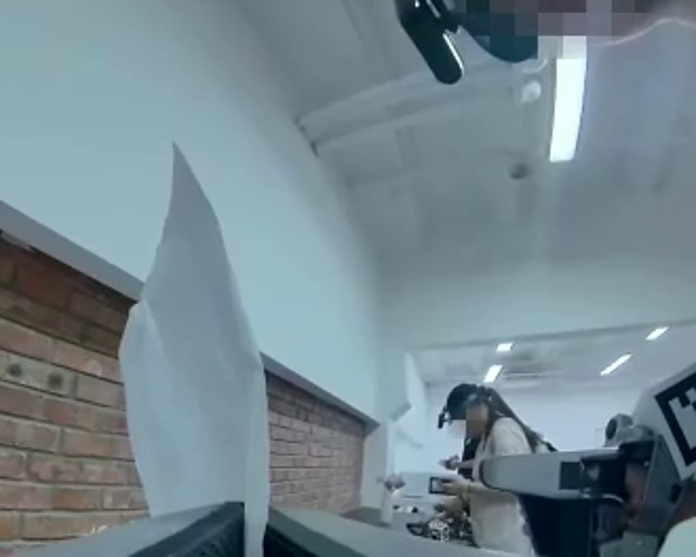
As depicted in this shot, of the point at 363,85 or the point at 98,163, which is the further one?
the point at 363,85

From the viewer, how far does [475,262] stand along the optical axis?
3.095 m

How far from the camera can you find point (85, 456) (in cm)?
42.8

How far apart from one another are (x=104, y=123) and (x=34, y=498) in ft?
2.595

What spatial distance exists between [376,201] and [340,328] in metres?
1.439

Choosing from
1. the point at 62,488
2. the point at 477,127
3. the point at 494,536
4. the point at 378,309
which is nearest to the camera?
the point at 62,488

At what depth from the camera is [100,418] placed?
0.490m

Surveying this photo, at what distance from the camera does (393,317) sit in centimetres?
311.7

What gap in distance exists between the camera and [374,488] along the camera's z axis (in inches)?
90.48

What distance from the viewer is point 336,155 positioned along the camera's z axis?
240.8 centimetres

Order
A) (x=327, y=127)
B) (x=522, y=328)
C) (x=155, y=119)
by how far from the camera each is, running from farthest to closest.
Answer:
1. (x=522, y=328)
2. (x=327, y=127)
3. (x=155, y=119)

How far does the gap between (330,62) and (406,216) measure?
153.0cm

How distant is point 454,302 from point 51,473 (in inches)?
119.70

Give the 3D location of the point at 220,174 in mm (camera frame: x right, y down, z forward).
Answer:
(-372, -336, 929)

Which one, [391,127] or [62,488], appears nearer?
[62,488]

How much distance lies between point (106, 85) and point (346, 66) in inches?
63.54

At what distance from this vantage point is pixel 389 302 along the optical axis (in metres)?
3.207

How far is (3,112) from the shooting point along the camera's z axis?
1.022 feet

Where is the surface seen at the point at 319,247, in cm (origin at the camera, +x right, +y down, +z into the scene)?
(-14.5, -16.2, 171.0)

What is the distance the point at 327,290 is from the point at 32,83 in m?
1.493

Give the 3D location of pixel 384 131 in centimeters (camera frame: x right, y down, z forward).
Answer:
(25.1, -88.9, 199.2)

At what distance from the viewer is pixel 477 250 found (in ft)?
10.338

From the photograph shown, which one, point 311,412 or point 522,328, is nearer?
point 311,412
